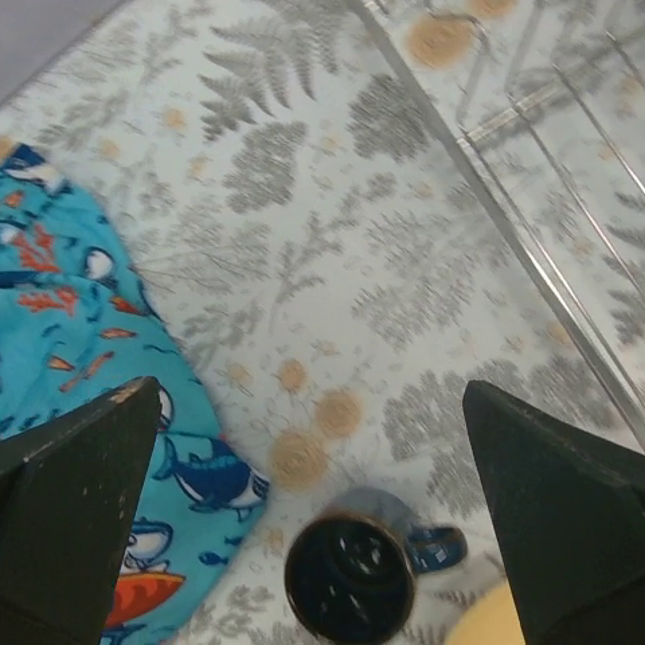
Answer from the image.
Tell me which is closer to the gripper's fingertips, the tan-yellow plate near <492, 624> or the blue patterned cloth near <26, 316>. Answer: the tan-yellow plate
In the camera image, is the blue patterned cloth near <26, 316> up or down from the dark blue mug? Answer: up
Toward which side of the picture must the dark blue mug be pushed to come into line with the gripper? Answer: left
